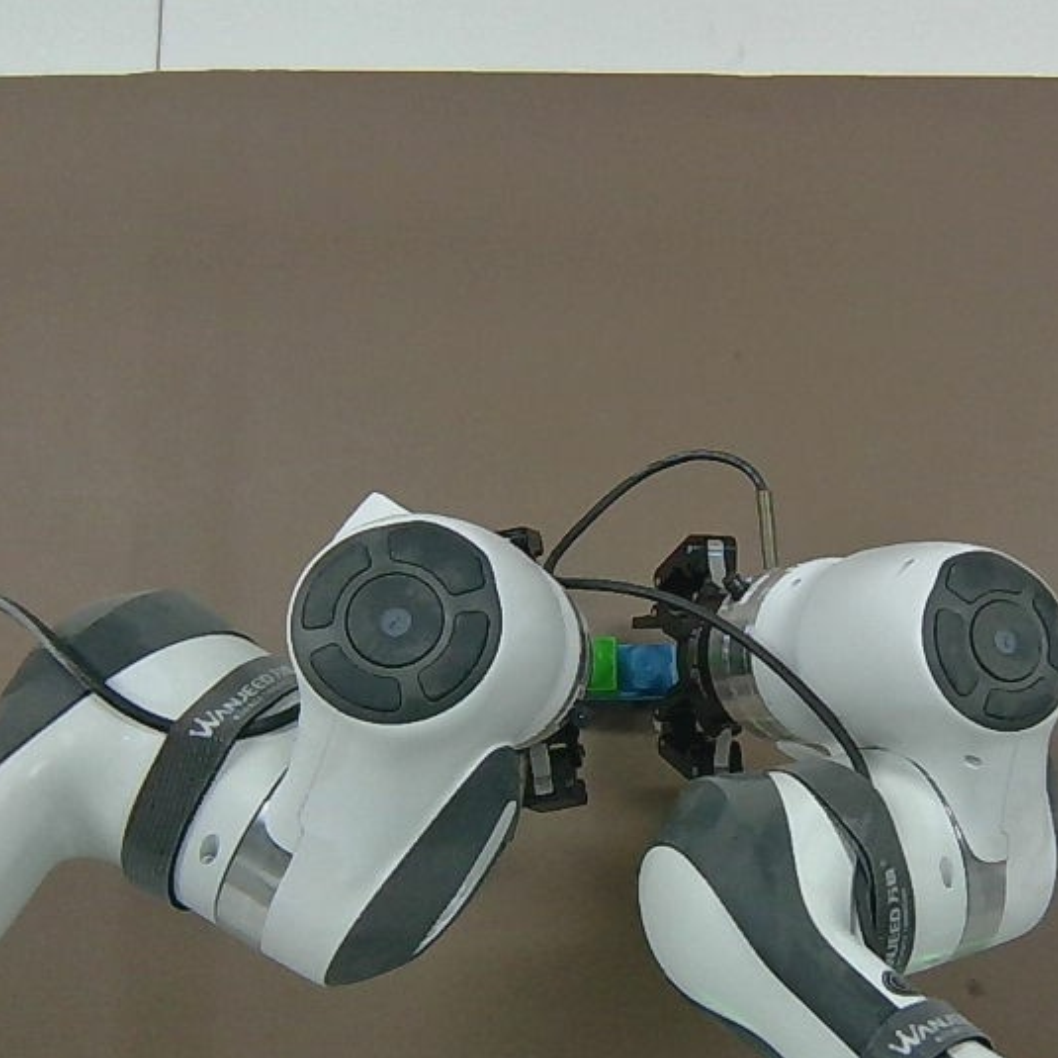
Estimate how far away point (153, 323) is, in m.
0.881
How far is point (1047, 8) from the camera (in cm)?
91.1
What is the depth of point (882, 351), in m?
0.882
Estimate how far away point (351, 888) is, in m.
0.470
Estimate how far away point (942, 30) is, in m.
0.912
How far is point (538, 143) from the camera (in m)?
0.894
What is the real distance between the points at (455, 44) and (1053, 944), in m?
0.705
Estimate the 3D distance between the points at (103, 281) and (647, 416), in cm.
36.6
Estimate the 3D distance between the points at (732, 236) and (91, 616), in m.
0.531
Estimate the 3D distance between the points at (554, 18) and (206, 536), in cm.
41.6
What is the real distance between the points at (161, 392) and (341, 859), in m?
0.528
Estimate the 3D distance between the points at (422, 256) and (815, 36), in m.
0.303
